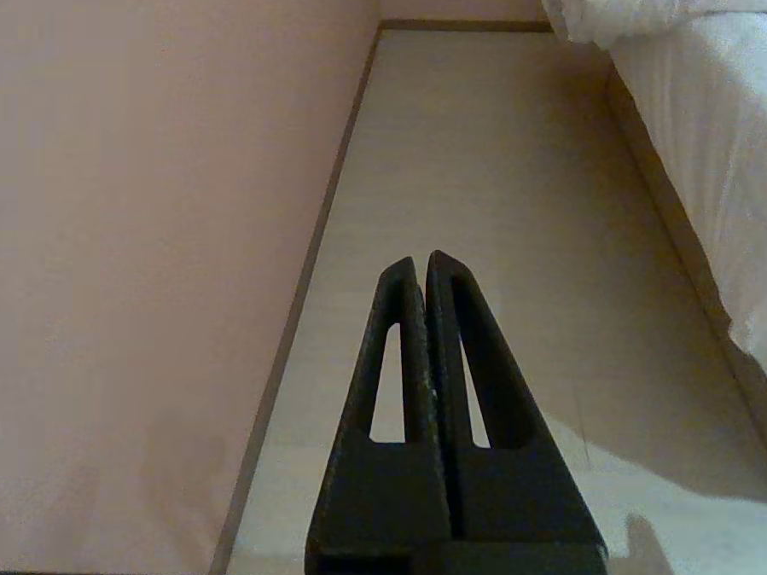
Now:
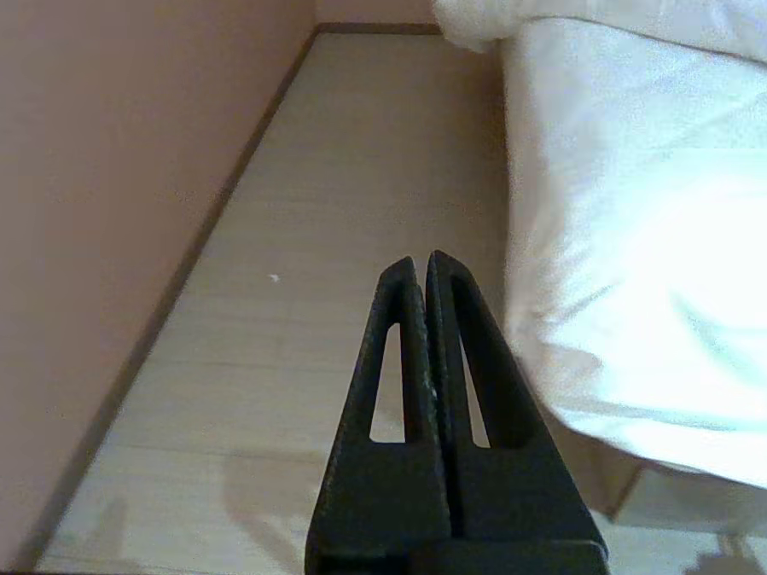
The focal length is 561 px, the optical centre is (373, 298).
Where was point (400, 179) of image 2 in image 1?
[503, 176]
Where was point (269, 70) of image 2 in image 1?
[356, 65]
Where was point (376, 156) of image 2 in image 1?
[473, 153]
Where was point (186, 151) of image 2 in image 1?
[312, 146]
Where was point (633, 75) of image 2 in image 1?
out of view
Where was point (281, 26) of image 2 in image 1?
[364, 22]
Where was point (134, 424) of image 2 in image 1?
[290, 423]
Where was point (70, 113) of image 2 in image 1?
[253, 106]
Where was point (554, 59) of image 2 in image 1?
[760, 54]
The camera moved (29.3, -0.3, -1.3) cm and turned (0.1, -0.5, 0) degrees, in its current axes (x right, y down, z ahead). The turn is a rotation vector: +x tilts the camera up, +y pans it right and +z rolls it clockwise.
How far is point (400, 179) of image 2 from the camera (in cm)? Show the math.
Match in image 1: (503, 176)
Lens distortion: small
Without the rotation = (503, 176) rotated by (-0.1, 0.5, 0) degrees = (508, 177)
Shift in x = 508 - 400 = 108 px
Pixels from centre = 508 - 373 = 135 px
Depth = (focal length * move right - pixels from centre * move ahead) / shift = (561 * 29.3 - 135 * (-1.3)) / 108 = (16437.3 - (-175.5)) / 108 = 16612.8 / 108 = 153.8 cm
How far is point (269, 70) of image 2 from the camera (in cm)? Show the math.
Match in image 1: (356, 65)
Lens distortion: small
Without the rotation = (356, 65) rotated by (-0.1, 0.5, 0) degrees = (361, 66)
Shift in x = 361 - 269 = 92 px
Pixels from centre = 361 - 373 = -12 px
Depth = (focal length * move right - pixels from centre * move ahead) / shift = (561 * 29.3 - (-12) * (-1.3)) / 92 = (16437.3 - 15.6) / 92 = 16421.7 / 92 = 178.5 cm
